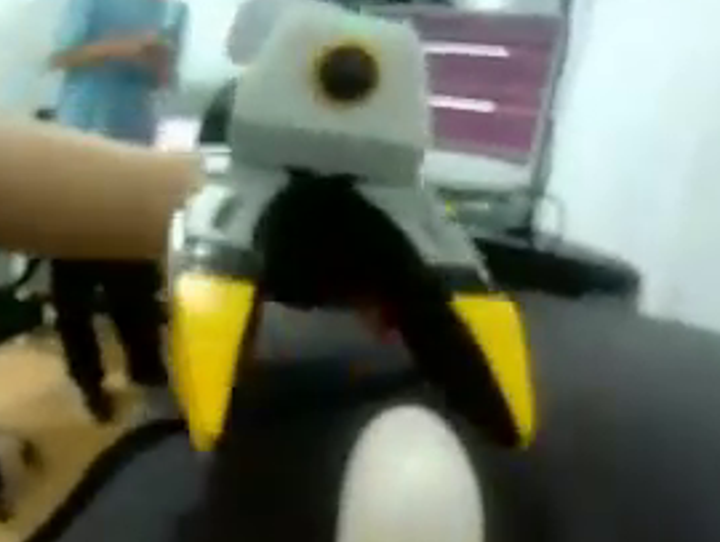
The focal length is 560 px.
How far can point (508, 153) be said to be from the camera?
0.659 m

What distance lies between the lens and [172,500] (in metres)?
0.153

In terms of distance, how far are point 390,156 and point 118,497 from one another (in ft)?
0.506

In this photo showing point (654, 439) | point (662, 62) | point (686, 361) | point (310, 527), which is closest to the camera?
point (310, 527)

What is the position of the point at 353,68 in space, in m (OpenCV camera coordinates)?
(-0.003, -0.074, 0.197)

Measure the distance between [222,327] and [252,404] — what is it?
0.344 ft

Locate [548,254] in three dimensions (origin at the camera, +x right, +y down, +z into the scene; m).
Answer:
(0.435, -0.044, 1.264)

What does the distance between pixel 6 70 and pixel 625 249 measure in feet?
10.563

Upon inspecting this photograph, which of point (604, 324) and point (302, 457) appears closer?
point (302, 457)

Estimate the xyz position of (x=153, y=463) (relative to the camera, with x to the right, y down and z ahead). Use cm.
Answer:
(-7.0, 6.2, 17.1)

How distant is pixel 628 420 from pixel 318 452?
17.2 cm

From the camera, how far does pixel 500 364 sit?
0.149 m

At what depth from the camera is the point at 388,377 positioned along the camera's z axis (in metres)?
0.285

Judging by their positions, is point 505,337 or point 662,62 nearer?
point 505,337

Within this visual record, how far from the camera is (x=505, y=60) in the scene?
0.675 m

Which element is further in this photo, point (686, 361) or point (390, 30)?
point (686, 361)

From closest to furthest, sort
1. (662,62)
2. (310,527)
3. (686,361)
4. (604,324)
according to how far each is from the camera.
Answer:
(310,527) < (686,361) < (604,324) < (662,62)

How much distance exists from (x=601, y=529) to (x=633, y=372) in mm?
226

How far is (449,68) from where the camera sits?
2.354 feet

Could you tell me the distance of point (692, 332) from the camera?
560mm

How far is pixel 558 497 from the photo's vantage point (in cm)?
18.1

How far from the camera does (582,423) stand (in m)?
0.257

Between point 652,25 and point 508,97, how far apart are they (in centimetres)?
101.1
